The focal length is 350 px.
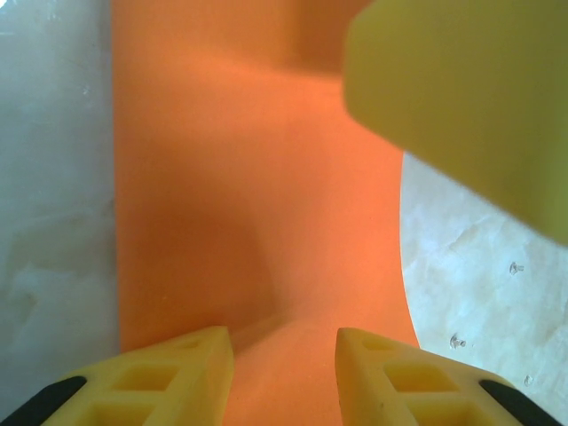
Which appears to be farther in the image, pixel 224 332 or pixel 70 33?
pixel 224 332

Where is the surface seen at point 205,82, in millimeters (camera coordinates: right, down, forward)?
(-17, -30, 80)

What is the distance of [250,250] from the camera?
92 mm

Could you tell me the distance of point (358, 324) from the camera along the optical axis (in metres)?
0.116

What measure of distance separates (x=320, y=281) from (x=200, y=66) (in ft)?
0.221

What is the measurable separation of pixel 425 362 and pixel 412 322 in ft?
0.223

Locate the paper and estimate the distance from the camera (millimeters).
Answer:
(257,195), 91 millimeters

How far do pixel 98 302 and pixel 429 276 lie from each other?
116 mm

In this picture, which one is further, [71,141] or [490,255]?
[490,255]

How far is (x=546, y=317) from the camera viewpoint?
0.196 metres

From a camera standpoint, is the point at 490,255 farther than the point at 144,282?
Yes

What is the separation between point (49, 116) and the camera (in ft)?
0.225

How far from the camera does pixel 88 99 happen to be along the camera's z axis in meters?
0.072

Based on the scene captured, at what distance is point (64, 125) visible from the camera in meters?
0.070

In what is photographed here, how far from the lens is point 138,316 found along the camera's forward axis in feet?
0.261

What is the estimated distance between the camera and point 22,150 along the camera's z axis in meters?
0.067

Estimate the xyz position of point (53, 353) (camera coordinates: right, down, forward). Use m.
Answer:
(-0.048, 0.029, 0.073)

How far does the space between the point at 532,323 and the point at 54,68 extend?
236mm
